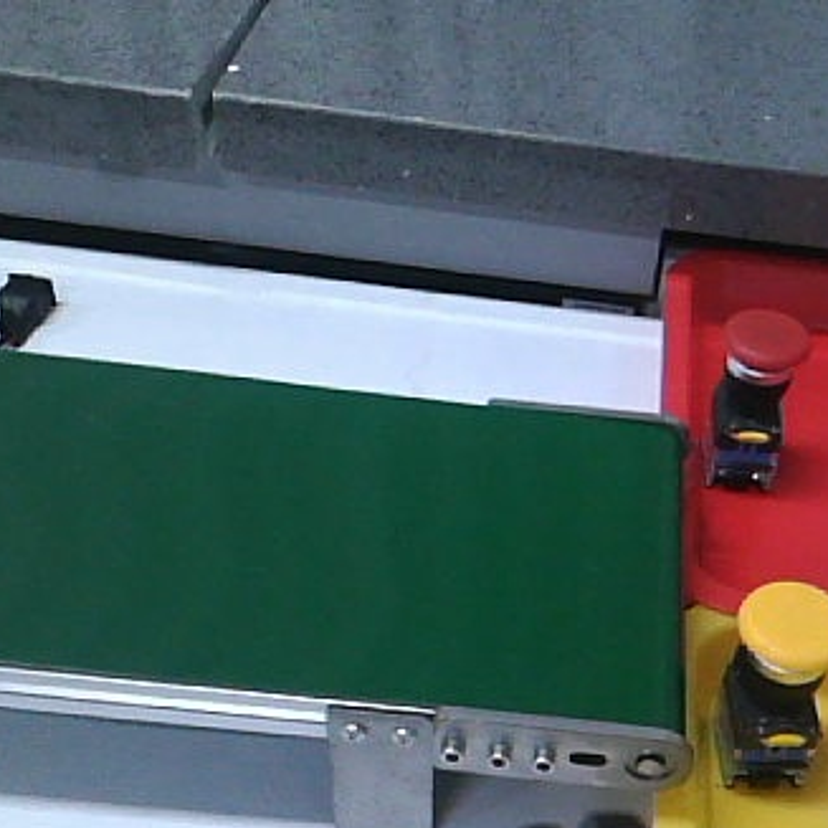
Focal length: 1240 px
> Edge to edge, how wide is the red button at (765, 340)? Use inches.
For the red button at (765, 340), the width is 1.3 in.
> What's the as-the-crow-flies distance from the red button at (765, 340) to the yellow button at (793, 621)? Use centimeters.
Going straight from the red button at (765, 340) to the yellow button at (793, 621) covers 15.6 cm.
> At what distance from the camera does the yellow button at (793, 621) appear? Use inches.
The yellow button at (793, 621) is at a depth of 16.0 in.
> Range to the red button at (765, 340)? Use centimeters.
The distance from the camera to the red button at (765, 340) is 51.4 cm.
